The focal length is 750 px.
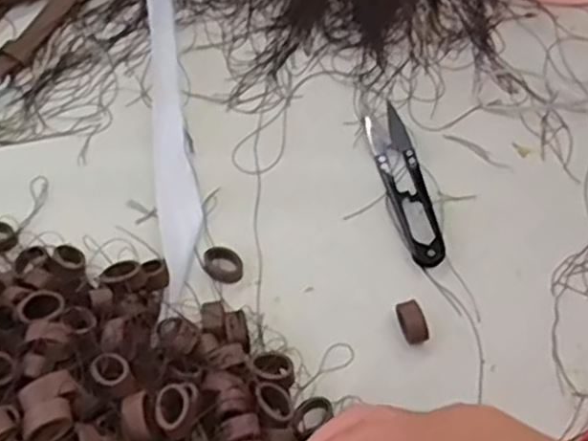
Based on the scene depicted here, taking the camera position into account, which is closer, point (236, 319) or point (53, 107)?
point (236, 319)

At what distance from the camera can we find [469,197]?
1.324 ft

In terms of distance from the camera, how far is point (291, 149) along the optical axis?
1.382 ft

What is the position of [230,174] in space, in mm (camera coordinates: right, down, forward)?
(-35, -25, 412)

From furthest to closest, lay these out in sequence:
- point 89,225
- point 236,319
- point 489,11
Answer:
point 489,11 > point 89,225 > point 236,319

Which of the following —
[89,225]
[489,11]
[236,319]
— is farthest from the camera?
[489,11]

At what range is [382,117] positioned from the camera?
0.422 meters

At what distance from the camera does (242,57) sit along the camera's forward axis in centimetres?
45.3

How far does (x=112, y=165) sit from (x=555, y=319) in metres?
0.246

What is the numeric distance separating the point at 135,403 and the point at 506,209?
0.708ft

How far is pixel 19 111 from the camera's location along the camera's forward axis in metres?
0.437

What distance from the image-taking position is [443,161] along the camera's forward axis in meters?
0.413

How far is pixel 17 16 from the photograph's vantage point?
1.546ft

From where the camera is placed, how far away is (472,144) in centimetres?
42.2

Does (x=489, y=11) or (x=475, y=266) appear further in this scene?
(x=489, y=11)

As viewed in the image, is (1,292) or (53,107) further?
(53,107)

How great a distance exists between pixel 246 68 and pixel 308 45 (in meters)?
0.042

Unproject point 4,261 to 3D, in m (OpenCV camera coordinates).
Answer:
(-0.148, 0.021, 0.389)

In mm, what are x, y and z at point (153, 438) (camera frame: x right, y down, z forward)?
(-56, 87, 307)

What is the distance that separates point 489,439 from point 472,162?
21.2 centimetres

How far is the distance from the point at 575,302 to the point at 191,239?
0.198 meters

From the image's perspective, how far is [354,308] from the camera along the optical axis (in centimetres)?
37.8

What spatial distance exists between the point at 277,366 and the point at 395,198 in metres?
0.114
